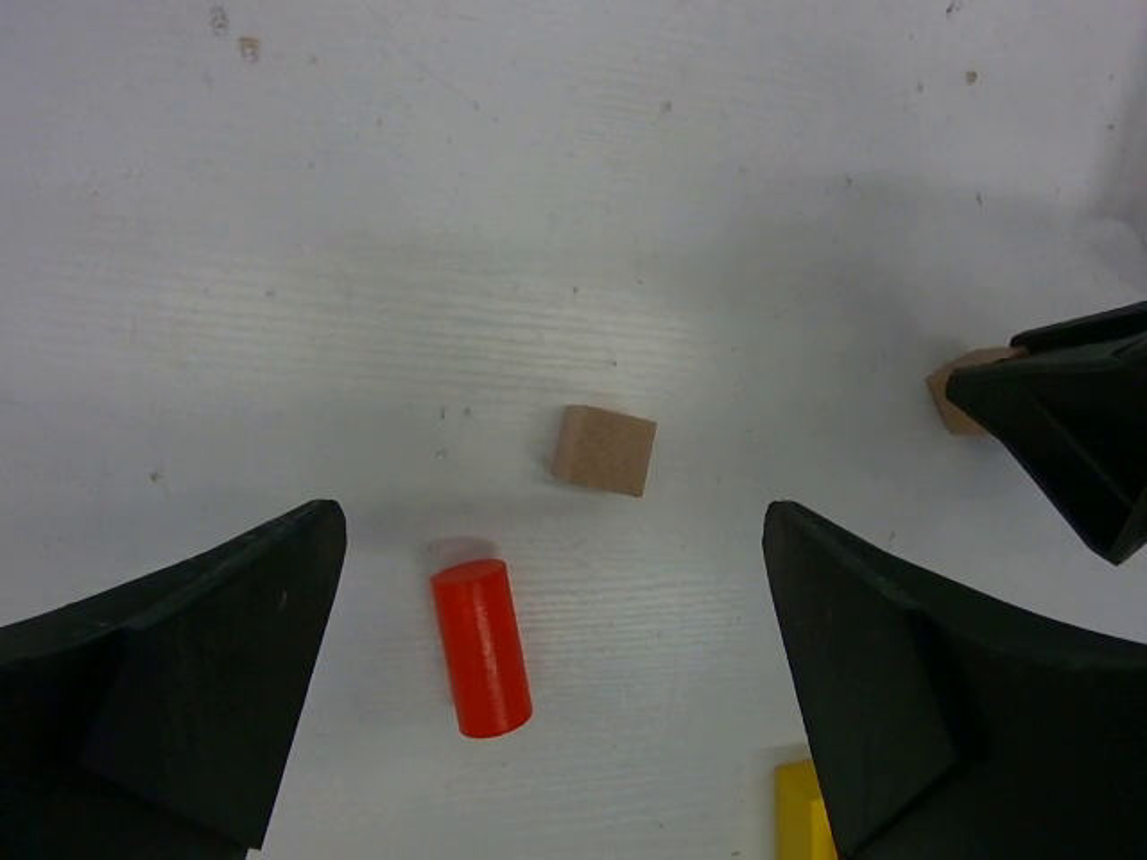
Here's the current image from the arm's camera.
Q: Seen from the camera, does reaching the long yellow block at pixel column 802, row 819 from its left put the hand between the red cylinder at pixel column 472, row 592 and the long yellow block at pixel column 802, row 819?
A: yes
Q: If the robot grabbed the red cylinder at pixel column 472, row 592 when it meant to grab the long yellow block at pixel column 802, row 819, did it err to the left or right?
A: left
